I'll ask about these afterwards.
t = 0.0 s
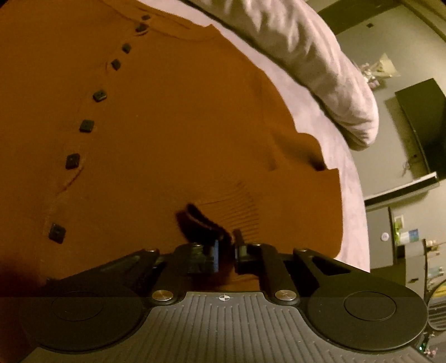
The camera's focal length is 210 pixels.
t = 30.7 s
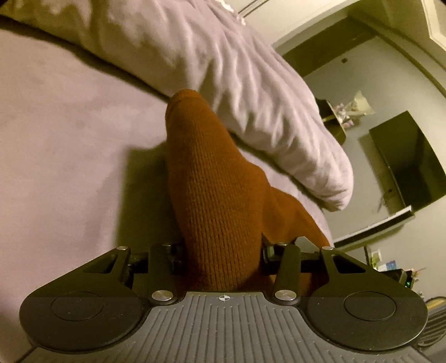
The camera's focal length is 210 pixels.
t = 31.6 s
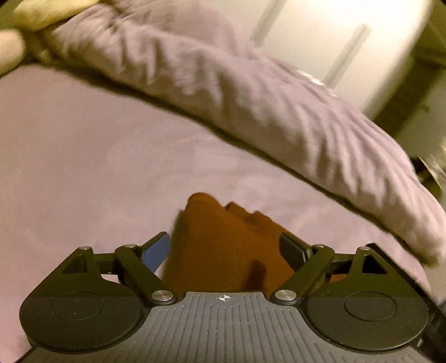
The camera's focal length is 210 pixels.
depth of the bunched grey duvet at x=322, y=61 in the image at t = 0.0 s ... 36cm
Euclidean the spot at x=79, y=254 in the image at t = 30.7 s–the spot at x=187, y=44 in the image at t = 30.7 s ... 30cm
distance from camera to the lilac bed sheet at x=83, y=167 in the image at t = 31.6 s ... 22cm
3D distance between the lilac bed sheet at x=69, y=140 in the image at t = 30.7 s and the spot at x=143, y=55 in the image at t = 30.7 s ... 16cm
